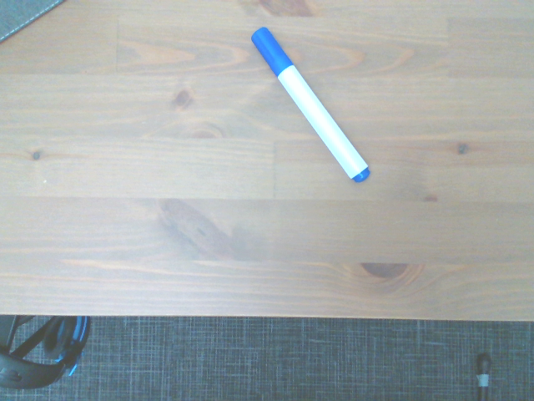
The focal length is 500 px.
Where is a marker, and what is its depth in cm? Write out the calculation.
Location: (311, 104)
Endpoints: (256, 31), (364, 179)
Size in pixels = √((364 − 256)² + (179 − 31)²) = 183 px
True size ≈ 13.2 cm
Distance from the camera = focal length × true size ÷ size in pixels = 500 × 13.2 ÷ 183 = 36.1 cm
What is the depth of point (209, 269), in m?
0.37
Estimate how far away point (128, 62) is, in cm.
38.0
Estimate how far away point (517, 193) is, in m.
0.38
